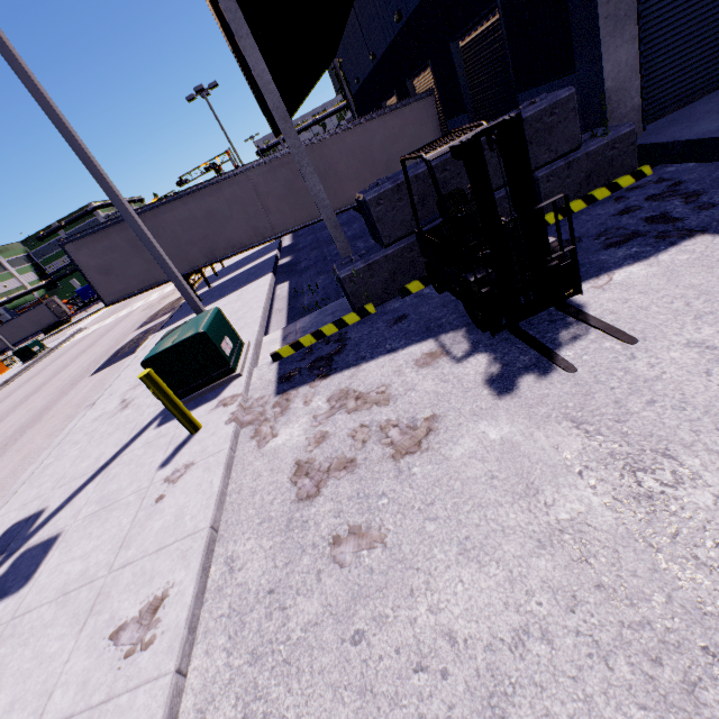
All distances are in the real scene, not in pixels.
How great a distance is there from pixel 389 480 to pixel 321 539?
80cm

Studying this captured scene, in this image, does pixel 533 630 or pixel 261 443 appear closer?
pixel 533 630

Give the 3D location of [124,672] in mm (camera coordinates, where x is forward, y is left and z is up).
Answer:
(2822, 1848, -2456)

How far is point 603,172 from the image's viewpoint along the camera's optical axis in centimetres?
664

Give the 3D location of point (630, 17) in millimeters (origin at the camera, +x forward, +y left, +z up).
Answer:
(6312, -4764, 6007)

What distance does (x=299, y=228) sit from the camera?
582 inches

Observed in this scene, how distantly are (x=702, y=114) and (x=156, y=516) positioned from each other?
1113cm

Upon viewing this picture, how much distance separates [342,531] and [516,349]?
2732 mm

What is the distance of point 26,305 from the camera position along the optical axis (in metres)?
63.9

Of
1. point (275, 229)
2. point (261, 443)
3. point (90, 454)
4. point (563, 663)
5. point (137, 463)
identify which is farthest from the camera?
point (275, 229)

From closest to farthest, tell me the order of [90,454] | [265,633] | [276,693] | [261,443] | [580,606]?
[580,606]
[276,693]
[265,633]
[261,443]
[90,454]

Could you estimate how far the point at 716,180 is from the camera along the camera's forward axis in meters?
5.29

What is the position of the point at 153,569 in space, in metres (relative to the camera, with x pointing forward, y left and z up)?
(3.61, 2.07, -2.10)

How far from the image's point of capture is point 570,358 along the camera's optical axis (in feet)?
12.0

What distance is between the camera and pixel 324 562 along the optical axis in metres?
3.01

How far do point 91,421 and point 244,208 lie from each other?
31.3 ft

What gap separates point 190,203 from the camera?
45.3ft

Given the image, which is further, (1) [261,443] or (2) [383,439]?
(1) [261,443]

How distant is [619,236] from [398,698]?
600cm

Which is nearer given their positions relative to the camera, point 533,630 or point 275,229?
point 533,630

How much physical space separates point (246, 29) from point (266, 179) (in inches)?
332

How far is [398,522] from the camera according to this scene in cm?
301

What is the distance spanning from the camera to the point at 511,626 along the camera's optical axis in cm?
213
